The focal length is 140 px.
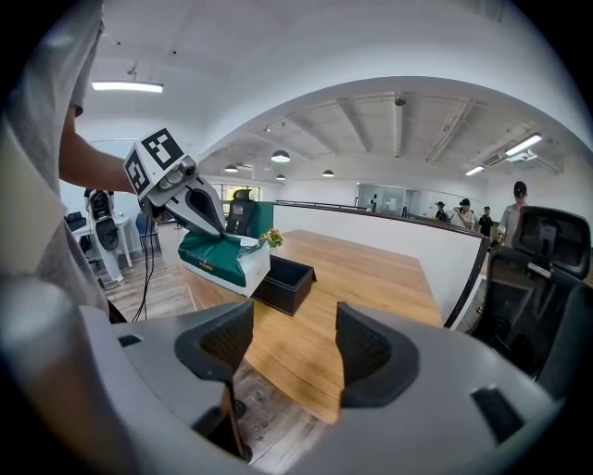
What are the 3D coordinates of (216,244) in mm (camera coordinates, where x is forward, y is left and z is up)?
(211, 134, -16)

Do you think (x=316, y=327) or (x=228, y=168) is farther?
(x=228, y=168)

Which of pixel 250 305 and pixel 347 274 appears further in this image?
pixel 347 274

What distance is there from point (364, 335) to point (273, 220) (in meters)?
1.569

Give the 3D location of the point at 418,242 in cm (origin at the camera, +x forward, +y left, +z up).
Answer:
(78.1, -81.6, -5.4)

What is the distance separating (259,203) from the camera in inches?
66.81

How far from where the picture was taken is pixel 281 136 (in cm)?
431.5

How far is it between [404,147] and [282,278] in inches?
246.68

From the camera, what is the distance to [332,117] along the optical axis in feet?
10.957

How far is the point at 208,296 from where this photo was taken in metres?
0.363

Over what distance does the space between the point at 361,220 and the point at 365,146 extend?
5.327 meters

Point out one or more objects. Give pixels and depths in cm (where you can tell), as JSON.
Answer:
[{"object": "box", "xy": [287, 283]}, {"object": "pack", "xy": [217, 255], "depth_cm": 19.3}]

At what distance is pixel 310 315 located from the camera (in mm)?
343

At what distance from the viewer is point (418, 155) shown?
13.076 ft

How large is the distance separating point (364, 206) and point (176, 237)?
23.345 ft

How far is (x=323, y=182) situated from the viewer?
20.641ft

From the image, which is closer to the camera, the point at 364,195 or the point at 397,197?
the point at 397,197

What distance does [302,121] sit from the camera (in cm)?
357.8
